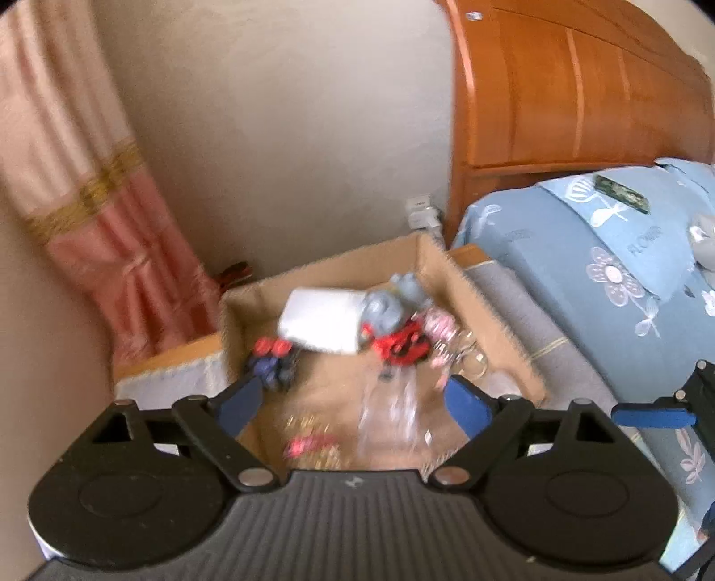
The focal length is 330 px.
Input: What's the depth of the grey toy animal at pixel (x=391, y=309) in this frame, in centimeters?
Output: 29.5 centimeters
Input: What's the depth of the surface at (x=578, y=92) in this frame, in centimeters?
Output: 59.1 centimeters
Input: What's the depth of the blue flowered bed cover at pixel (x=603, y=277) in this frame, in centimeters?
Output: 53.0 centimeters
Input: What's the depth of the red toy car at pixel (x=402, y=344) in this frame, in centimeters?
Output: 31.3 centimeters
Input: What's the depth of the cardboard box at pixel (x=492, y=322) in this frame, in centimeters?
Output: 29.1 centimeters
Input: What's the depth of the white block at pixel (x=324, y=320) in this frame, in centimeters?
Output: 33.6 centimeters
